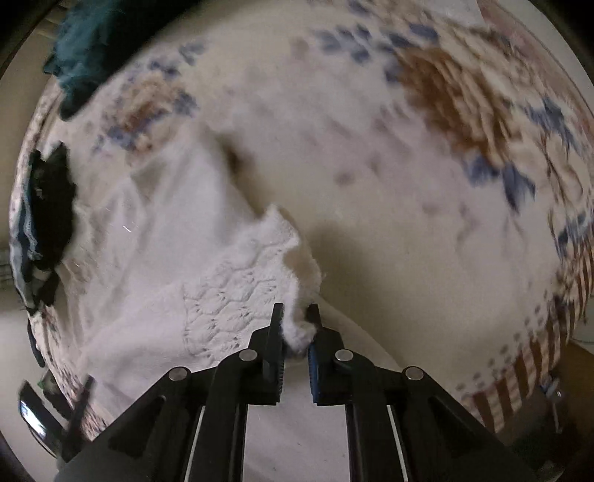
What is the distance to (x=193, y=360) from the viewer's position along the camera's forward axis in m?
0.13

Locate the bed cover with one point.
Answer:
[408,167]

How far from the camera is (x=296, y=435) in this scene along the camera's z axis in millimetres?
115

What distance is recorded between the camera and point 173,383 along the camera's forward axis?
2.31 inches

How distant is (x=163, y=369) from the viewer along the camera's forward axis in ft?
0.45

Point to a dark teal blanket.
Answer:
[85, 48]

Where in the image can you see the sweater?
(208,267)
